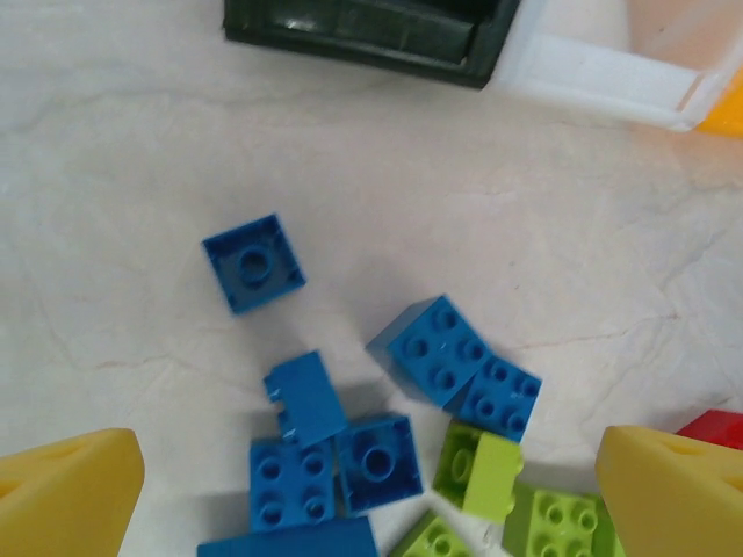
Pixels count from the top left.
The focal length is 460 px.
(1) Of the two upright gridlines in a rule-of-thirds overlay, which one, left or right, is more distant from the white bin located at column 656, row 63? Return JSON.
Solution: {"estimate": "left"}
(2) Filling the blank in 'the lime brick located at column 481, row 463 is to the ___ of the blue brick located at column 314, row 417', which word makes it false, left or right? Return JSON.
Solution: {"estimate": "left"}
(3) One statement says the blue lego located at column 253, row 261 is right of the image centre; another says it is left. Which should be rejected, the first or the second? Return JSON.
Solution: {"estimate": "the first"}
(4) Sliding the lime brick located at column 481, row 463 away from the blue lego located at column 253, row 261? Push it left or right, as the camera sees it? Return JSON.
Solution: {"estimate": "right"}
